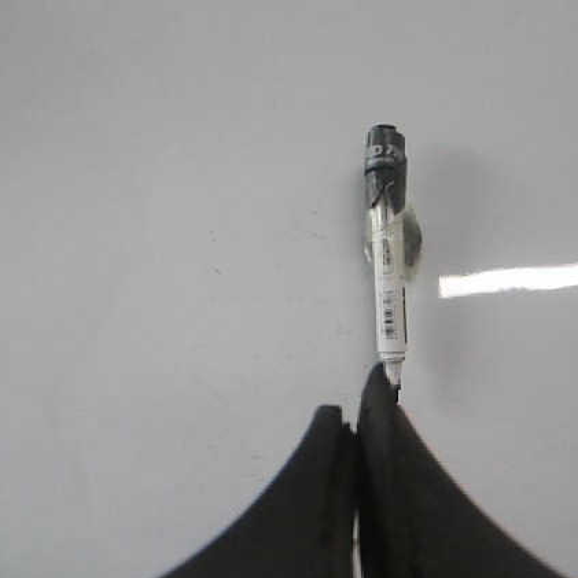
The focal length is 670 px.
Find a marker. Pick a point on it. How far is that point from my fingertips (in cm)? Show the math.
Where the fingertips would meet: at (359, 493), depth: about 11.6 cm
Marker: at (383, 157), depth: about 32.3 cm
Ahead = object depth - fingertip depth = 32.3 - 11.6 = 20.7 cm
Right of the fingertips: about 1.1 cm
Down from the fingertips: about -10.2 cm
Straight-line distance = sqrt(ahead^2 + right^2 + down^2) = sqrt(20.7^2 + 1.1^2 + (-10.2)^2) = 23.1 cm
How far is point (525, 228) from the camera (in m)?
0.348
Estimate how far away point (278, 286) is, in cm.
35.3
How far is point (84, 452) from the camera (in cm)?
35.4
